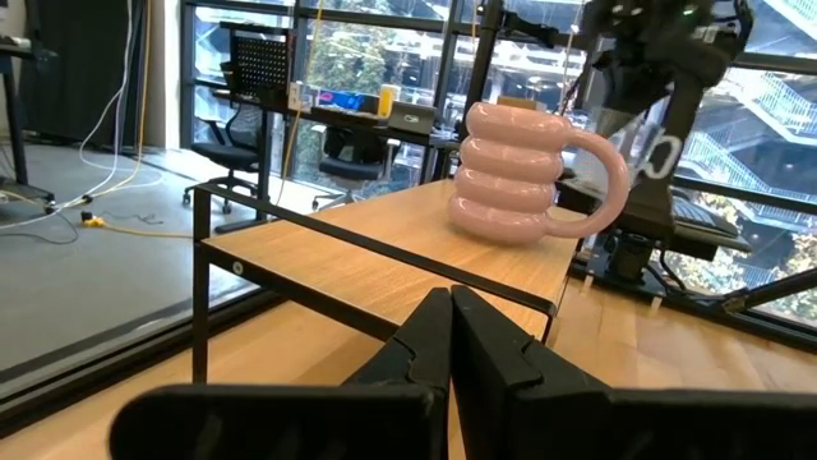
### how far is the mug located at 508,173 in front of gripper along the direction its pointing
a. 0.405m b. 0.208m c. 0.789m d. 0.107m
b

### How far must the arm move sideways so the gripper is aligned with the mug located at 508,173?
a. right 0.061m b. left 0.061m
a

